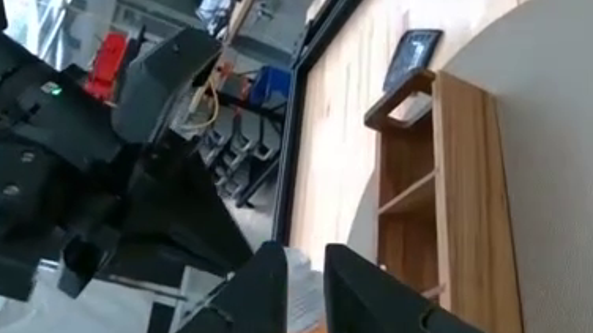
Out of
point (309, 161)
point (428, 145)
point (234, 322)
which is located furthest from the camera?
point (309, 161)

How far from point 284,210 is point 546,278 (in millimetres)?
437

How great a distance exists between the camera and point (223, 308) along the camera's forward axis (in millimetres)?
73

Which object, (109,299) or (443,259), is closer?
(443,259)

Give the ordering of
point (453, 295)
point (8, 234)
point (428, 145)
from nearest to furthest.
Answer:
point (8, 234), point (453, 295), point (428, 145)

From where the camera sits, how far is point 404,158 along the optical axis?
41.1 centimetres

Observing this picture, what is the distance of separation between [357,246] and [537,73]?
8.74 inches

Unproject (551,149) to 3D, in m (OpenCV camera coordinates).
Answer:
(0.150, -0.010, 0.314)

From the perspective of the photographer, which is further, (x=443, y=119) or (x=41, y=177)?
(x=443, y=119)

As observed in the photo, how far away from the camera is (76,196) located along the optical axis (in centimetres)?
23.3

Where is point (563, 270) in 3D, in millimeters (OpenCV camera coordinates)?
(141, 55, 278)

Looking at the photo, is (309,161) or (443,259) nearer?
(443,259)

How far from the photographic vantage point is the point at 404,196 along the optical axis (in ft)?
1.146

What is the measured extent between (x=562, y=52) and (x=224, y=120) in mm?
2941

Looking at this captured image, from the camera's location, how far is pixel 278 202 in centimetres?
70.0

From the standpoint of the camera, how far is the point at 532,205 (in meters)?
0.313

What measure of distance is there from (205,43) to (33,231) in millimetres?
106

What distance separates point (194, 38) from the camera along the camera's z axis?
0.701 feet

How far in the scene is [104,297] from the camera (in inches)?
166.89

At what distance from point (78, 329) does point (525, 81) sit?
4512 mm

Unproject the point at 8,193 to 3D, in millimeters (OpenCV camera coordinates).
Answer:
(-114, 11, 194)

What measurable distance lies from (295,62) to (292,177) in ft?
0.700

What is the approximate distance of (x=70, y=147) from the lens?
0.747 ft
